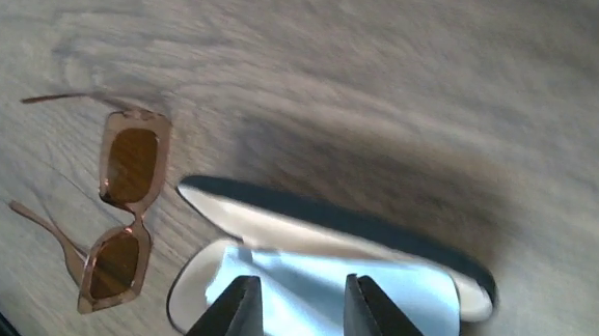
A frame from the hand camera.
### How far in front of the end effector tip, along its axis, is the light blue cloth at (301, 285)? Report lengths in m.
Around 0.093 m

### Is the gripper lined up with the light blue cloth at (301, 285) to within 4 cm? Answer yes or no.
No

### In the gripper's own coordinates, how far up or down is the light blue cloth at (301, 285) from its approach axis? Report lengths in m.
Down: 0.083 m

